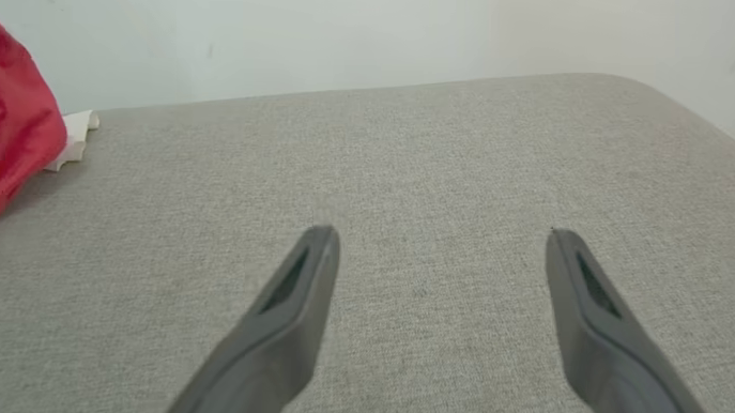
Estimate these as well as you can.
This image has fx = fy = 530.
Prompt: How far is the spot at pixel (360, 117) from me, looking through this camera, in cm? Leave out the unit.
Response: 41.6

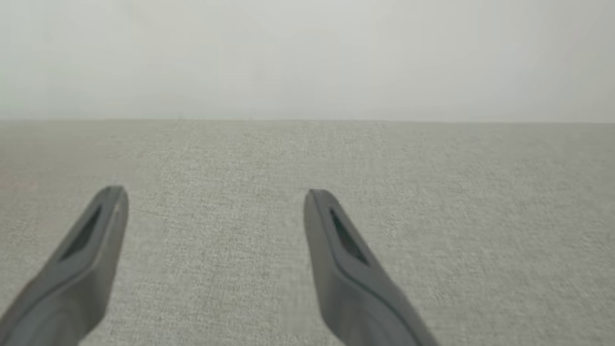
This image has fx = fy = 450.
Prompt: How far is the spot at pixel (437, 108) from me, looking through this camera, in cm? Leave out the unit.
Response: 61.0

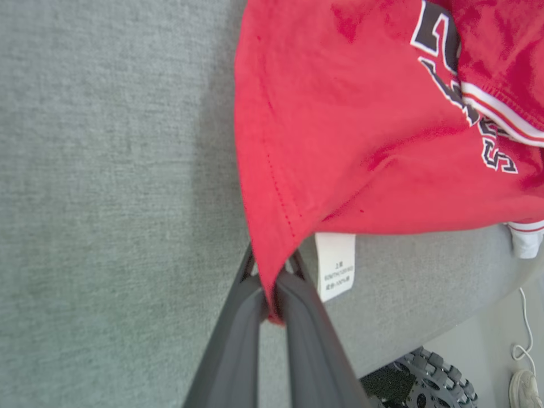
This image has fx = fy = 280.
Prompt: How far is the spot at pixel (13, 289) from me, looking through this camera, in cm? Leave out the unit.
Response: 7.6

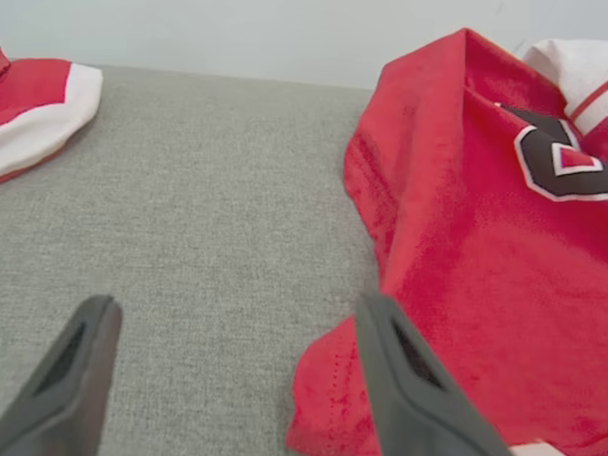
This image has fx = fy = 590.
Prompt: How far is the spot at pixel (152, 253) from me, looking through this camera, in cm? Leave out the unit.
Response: 23.7

